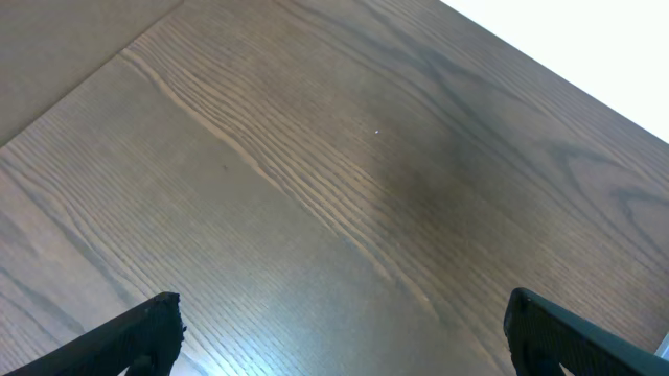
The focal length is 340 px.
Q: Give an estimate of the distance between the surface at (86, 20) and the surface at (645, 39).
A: 669 millimeters.
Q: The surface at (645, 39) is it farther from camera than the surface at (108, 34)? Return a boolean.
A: False
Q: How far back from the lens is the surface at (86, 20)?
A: 458 millimeters.
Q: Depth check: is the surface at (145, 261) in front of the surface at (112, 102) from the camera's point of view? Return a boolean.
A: True
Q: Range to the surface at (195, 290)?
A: 357 millimeters.
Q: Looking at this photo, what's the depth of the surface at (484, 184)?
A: 398 millimeters.
